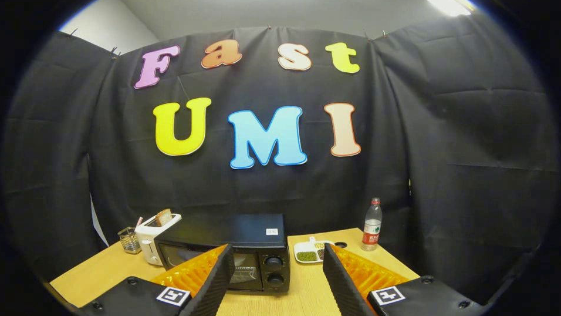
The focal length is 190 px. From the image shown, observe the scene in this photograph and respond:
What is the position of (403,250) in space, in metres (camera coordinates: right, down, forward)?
(0.705, 0.592, 0.776)

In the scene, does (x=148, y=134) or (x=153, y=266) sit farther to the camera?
(x=148, y=134)

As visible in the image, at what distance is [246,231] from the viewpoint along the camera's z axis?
1.473 ft

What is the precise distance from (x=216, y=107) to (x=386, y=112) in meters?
0.89

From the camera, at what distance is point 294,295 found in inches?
13.94

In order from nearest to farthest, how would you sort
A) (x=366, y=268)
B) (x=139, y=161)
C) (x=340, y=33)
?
(x=366, y=268) → (x=139, y=161) → (x=340, y=33)

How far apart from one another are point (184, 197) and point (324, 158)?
0.71 metres

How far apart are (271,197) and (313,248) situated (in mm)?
345

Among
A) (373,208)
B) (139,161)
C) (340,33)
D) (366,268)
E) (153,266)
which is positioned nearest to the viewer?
(366,268)

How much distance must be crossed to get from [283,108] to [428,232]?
3.347ft

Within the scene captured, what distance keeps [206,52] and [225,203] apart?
3.117 feet

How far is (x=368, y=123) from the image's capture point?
3.069 ft

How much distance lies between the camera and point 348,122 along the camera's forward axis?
922 millimetres

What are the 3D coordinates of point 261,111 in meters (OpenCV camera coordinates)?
(-0.091, -0.253, 0.876)

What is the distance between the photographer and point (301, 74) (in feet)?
3.00

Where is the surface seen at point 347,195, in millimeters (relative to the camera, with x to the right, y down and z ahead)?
(341, 217, 900)

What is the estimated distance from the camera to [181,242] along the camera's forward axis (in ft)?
1.13

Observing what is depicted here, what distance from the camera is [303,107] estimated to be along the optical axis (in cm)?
90.2

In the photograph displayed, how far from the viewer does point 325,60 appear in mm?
936

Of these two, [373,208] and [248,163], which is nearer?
[373,208]

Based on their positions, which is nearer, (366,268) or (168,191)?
(366,268)

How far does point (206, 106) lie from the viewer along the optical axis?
84.6 cm

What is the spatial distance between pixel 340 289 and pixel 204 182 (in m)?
0.84
